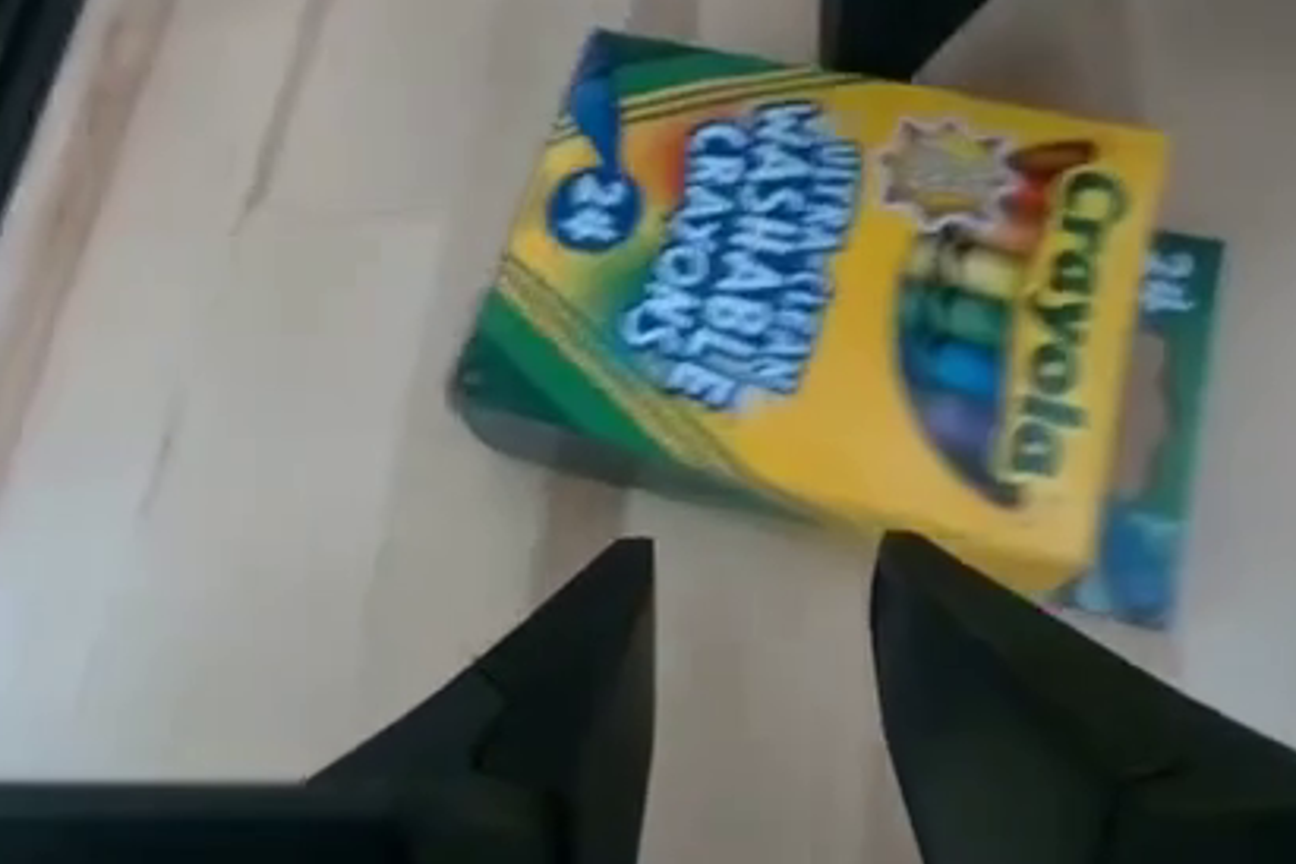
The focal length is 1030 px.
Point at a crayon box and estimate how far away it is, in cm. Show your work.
Location: (834, 307)
Edge pixels: (508, 248), (1127, 369)
Apparent size = sqrt((1127 - 508)^2 + (369 - 248)^2) = 631 px
Real size ≈ 9.4 cm
Depth = focal length * real size / apparent size = 1030 * 9.4 / 631 = 15.3 cm
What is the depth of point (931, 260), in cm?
15.2
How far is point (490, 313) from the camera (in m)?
0.160
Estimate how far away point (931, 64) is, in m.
0.204
